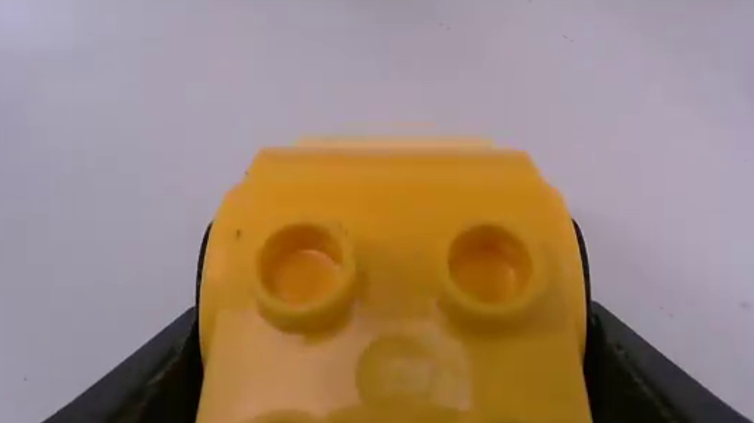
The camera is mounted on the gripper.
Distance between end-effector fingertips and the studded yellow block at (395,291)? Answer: 0.030 metres
